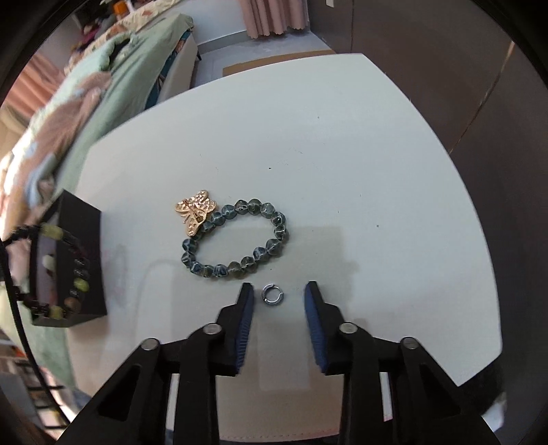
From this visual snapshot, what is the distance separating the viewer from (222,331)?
0.246 feet

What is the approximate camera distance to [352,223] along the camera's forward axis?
13.1 cm

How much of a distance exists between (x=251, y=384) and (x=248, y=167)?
0.514 feet

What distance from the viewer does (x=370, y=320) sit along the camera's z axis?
112 mm

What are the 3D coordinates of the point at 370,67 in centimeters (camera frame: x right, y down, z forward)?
(11.3, -20.3, 17.5)

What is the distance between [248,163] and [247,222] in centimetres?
5.0

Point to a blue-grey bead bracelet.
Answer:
[236, 238]

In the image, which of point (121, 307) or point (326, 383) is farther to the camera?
point (121, 307)

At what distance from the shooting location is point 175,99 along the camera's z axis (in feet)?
0.689

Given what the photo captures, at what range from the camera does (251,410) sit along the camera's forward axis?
10.4 centimetres

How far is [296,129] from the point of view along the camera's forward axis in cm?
16.1

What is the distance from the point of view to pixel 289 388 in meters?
0.107

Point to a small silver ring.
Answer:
(271, 293)

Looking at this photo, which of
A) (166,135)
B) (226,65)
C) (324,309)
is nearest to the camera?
(324,309)

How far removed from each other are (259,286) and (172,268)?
6.9cm

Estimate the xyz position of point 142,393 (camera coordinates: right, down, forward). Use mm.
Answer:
(-40, 47, 39)

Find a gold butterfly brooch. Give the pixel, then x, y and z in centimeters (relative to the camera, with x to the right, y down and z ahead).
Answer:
(195, 211), at (-6.2, -1.9, 15.2)

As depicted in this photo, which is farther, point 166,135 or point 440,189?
point 166,135

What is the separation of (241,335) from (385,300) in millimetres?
88

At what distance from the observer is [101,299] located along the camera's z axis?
144 millimetres
